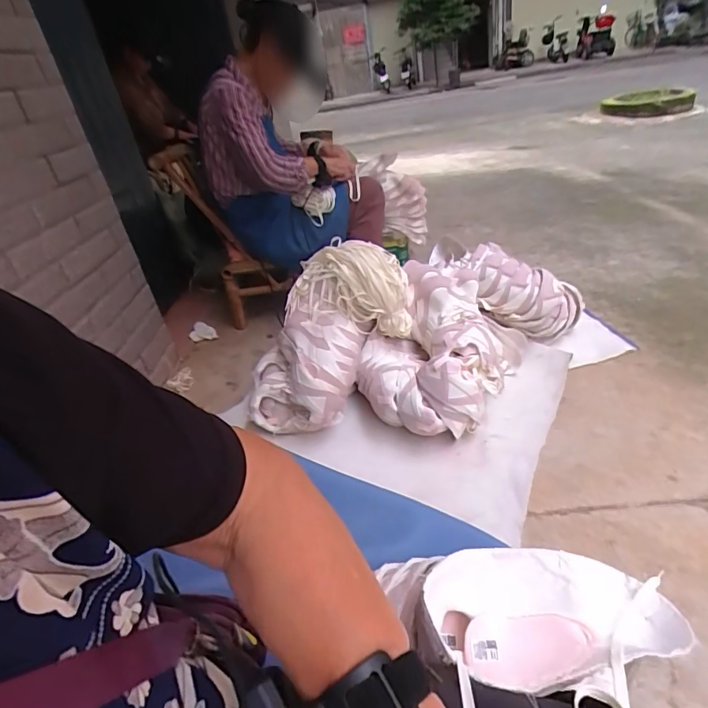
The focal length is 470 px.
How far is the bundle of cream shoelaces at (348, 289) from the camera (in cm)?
113.5
